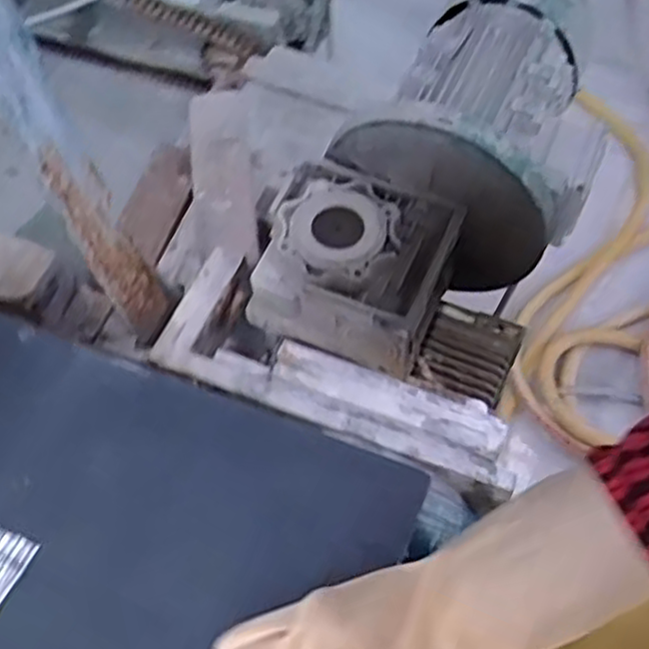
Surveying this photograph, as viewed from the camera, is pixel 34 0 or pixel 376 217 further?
pixel 34 0

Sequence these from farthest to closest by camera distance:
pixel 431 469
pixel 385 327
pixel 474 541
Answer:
pixel 431 469 → pixel 385 327 → pixel 474 541

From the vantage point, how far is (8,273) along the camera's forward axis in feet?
2.457

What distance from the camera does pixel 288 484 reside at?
522 mm

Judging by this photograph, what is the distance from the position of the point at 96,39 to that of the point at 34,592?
1483 millimetres

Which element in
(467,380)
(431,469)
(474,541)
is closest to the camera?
(474,541)

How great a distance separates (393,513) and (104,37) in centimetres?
149.7

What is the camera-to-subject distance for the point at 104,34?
1.688 metres

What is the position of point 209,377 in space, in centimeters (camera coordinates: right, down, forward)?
(-9.9, 4.7, 64.1)

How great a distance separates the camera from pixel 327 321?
583 millimetres

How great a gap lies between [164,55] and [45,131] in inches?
48.94

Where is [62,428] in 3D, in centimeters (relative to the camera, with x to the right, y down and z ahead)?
(-19.6, 7.9, 55.7)

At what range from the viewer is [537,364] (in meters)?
1.389

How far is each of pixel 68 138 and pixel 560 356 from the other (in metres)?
1.075

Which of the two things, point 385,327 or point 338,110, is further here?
point 338,110

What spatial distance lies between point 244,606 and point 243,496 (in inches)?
2.95

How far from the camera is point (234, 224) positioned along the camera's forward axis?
2.656 feet

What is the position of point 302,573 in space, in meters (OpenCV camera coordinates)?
(-0.016, 0.173, 0.503)

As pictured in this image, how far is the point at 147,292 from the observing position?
2.243 ft

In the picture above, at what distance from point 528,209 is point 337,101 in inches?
24.03

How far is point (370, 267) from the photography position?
0.552 metres

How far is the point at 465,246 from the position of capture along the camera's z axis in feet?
2.078
